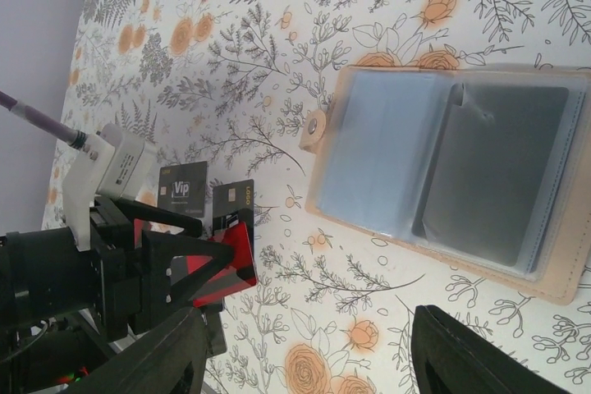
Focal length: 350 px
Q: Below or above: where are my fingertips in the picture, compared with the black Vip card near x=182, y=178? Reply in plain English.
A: In the picture, the fingertips are below the black Vip card near x=182, y=178.
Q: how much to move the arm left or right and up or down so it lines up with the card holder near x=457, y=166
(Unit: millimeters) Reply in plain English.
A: 75 millimetres to the right and 8 millimetres up to line up with the card holder near x=457, y=166.
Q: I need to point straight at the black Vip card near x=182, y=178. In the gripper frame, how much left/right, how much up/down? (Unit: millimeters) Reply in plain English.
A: The alignment correction needed for the black Vip card near x=182, y=178 in the end effector's frame is 134 millimetres to the left and 62 millimetres down.
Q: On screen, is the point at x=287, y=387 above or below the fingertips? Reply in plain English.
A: The point at x=287, y=387 appears below the fingertips in the picture.
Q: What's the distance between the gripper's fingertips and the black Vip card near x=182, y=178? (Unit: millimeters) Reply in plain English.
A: Looks like 296 millimetres.
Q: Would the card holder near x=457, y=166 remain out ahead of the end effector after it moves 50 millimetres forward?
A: yes
